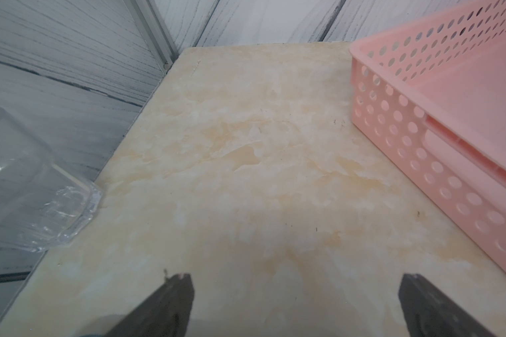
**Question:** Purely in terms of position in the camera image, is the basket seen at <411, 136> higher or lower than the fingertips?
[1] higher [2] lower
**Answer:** 1

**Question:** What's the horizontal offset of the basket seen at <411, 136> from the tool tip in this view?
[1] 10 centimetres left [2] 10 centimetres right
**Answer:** 2

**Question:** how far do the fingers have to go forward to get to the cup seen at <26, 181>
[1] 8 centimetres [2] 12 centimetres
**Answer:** 1

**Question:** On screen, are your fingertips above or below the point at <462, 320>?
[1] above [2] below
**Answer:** 1

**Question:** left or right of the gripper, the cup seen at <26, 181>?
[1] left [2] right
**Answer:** 1

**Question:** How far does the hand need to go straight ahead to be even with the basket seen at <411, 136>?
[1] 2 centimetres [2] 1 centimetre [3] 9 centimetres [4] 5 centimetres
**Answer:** 3

